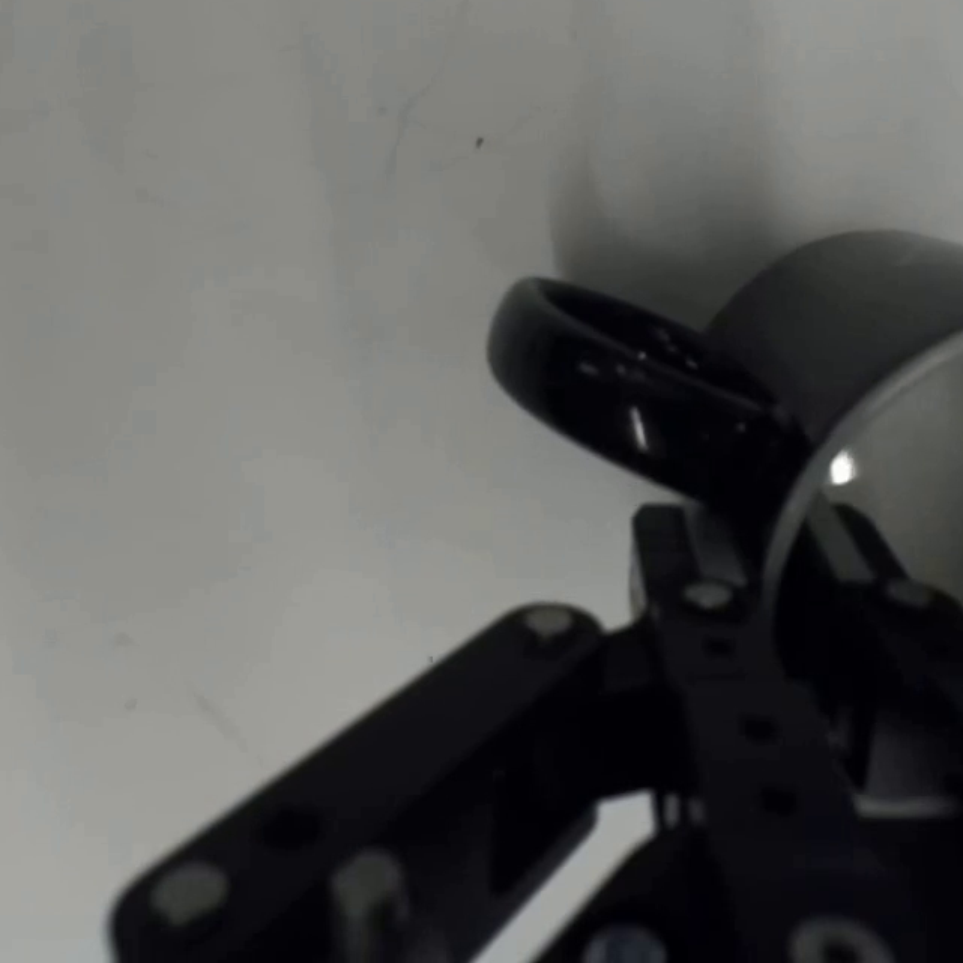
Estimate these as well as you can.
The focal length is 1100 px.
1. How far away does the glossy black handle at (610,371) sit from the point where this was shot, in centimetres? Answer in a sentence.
The glossy black handle at (610,371) has a depth from the camera of 14.9 cm.
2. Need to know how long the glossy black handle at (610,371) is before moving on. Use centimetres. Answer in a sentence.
Tip to tip, the glossy black handle at (610,371) measures about 4.9 cm.
